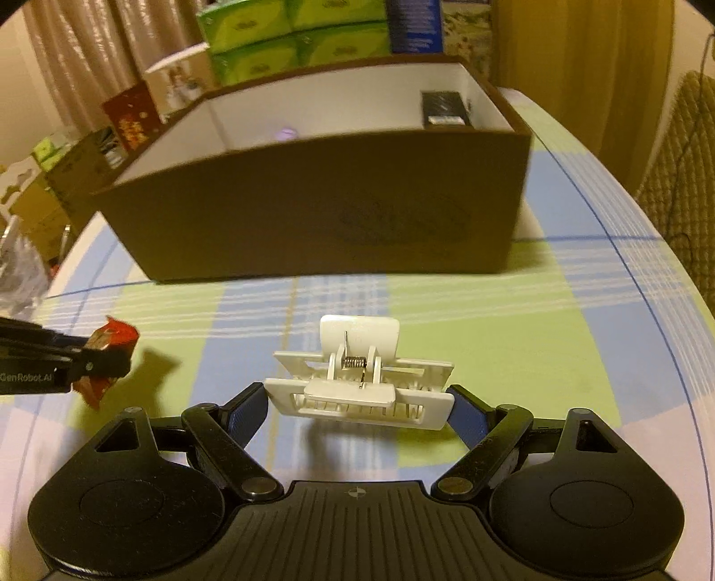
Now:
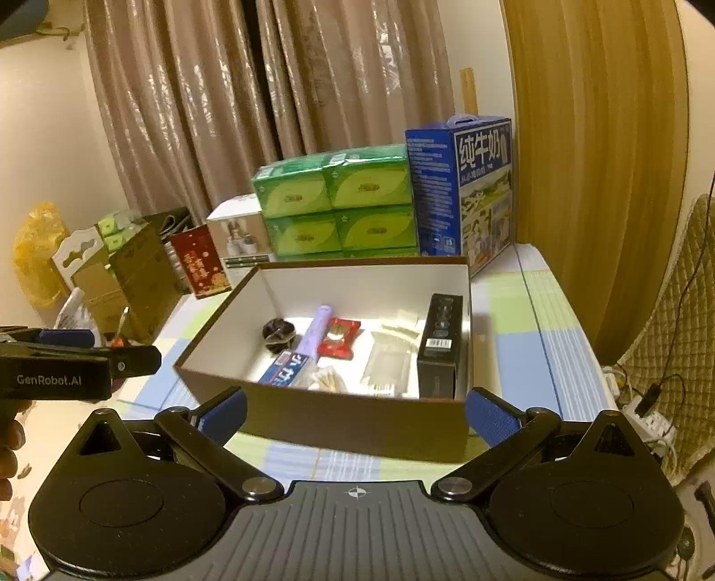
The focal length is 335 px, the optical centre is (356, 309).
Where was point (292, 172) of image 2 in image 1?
[244, 0]
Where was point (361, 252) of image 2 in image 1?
hidden
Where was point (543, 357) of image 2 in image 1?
[560, 172]
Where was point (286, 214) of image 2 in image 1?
[237, 45]
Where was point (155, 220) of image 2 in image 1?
[93, 134]
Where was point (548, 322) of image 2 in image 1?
[555, 145]
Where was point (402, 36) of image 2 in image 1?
out of view
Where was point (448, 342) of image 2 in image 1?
[458, 118]
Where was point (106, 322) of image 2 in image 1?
[48, 247]
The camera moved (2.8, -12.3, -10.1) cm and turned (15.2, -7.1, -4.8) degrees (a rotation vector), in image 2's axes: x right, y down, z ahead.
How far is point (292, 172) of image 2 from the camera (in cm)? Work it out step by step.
Same point in image 1: (244, 0)
Lens distortion: too large to triangulate
Depth by eye ~ 50.6 cm
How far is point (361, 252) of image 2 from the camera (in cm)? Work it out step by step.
Same point in image 1: hidden, so can't triangulate
Depth by eye ~ 58.7 cm
